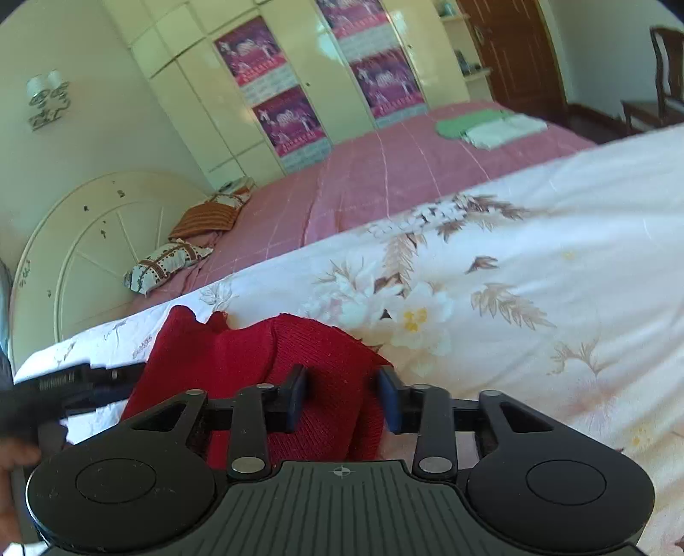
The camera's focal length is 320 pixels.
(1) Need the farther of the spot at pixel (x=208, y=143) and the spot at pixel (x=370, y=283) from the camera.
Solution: My answer is the spot at pixel (x=208, y=143).
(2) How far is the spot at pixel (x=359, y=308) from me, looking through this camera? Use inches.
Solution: Looks like 9.0 inches.
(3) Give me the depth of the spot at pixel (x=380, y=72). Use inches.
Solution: Around 69.8 inches.
